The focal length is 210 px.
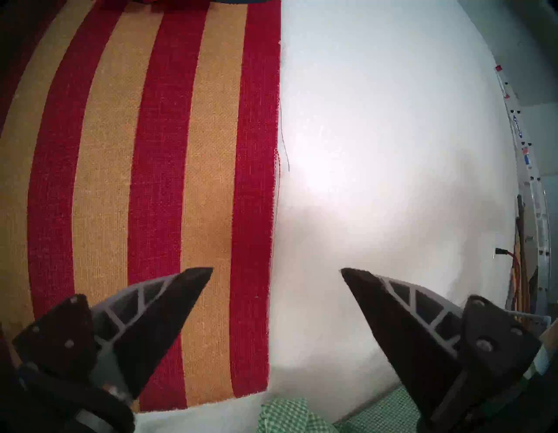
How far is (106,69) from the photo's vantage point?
0.524 ft

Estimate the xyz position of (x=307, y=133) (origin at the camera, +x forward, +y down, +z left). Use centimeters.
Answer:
(27.8, -10.9, -4.0)

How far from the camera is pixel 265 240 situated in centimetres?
23.4

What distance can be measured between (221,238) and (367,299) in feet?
0.529

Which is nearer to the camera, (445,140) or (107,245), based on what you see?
(107,245)

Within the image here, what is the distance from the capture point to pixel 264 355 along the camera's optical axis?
0.230 m

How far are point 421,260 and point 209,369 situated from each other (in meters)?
0.434

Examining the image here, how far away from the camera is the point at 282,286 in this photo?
26.1cm

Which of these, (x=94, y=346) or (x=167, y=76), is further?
(x=167, y=76)

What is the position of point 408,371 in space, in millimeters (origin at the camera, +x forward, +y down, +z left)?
(60, 52, -44)

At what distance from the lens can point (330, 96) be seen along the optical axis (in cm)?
29.9

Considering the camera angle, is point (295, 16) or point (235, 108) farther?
point (295, 16)

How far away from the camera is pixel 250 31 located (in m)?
0.229

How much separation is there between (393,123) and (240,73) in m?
0.295

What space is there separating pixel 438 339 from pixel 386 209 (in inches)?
13.36

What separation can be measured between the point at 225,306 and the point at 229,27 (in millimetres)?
318

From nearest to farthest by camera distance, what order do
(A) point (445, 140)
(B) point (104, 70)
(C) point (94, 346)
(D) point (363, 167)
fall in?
(C) point (94, 346), (B) point (104, 70), (D) point (363, 167), (A) point (445, 140)

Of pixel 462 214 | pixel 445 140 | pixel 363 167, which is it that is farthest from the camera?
pixel 462 214

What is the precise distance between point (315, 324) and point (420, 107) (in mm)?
495

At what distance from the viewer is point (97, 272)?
164mm

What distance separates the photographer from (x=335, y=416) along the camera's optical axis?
1.007 ft

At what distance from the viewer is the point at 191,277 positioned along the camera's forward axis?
0.093 m

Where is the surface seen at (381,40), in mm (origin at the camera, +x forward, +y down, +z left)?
(368, -358, -212)
